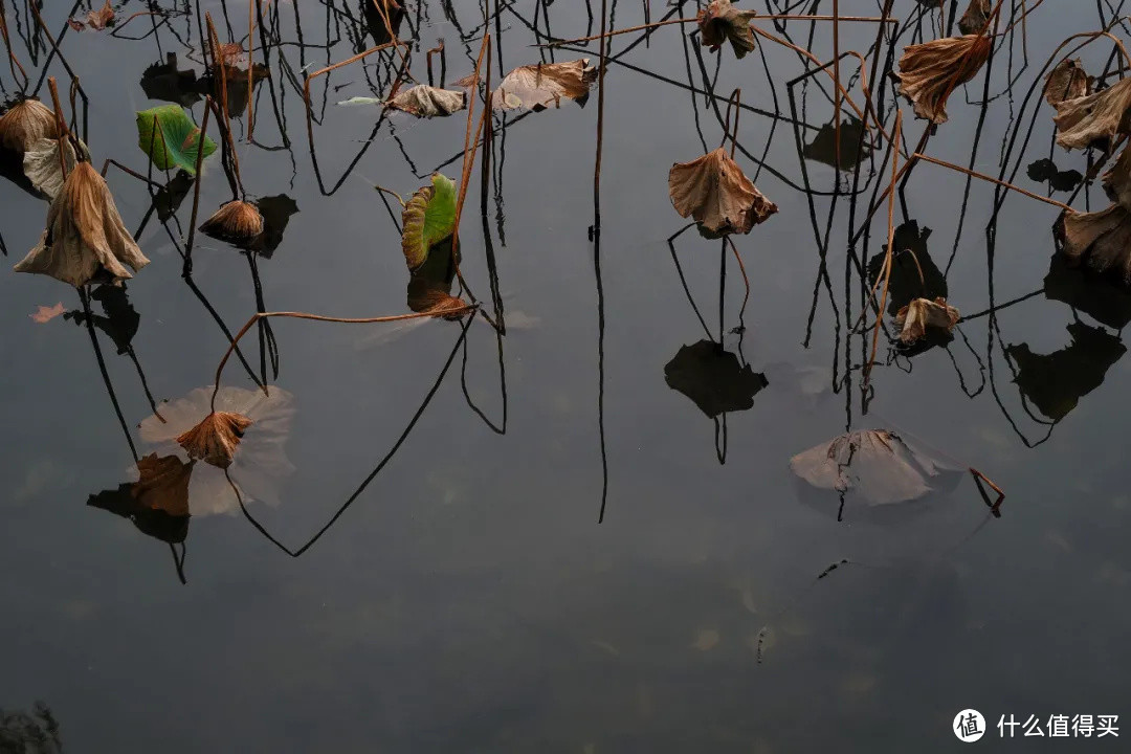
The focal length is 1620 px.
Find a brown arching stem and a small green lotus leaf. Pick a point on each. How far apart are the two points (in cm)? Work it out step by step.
Brown arching stem: pixel (318, 320), depth ~ 298.6 cm
Small green lotus leaf: pixel (427, 219), depth ~ 302.0 cm
Offset in the image plane ~ 27.4 cm
Depth offset = 302.0 - 298.6 = 3.4 cm
Distance = sqrt(offset in the image plane**2 + depth offset**2) = sqrt(27.4**2 + 3.4**2) = 27.6 cm
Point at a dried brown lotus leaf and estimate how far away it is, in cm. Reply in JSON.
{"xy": [84, 236], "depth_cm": 281.8}
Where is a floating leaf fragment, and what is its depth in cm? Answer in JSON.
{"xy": [871, 467], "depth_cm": 264.6}
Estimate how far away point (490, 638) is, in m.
2.48
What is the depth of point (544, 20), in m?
3.82
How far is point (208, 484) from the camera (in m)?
2.71
